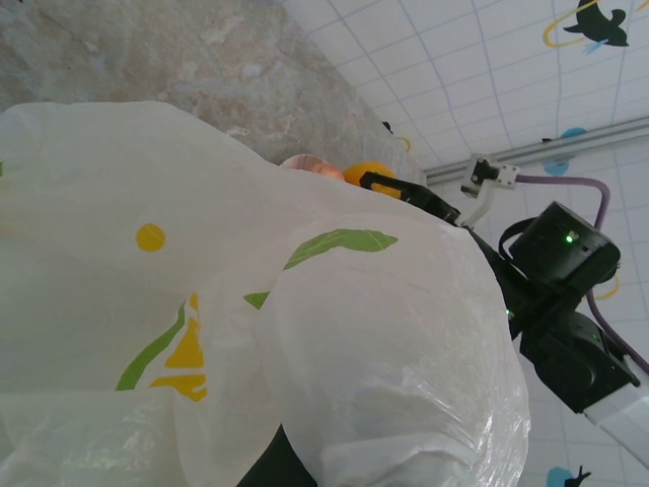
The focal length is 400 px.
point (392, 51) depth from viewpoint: 58 centimetres
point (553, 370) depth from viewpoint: 34 centimetres
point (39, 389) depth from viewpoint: 19 centimetres
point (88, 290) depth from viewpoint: 22 centimetres
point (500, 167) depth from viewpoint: 39 centimetres
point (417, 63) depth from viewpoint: 61 centimetres
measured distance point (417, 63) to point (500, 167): 30 centimetres
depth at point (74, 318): 21 centimetres
